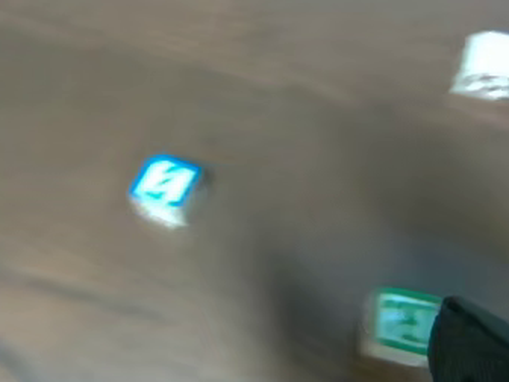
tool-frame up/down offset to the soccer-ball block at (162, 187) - Down 8.0 cm.
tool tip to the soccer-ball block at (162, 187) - 20.5 cm.
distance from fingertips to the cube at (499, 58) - 31.0 cm.
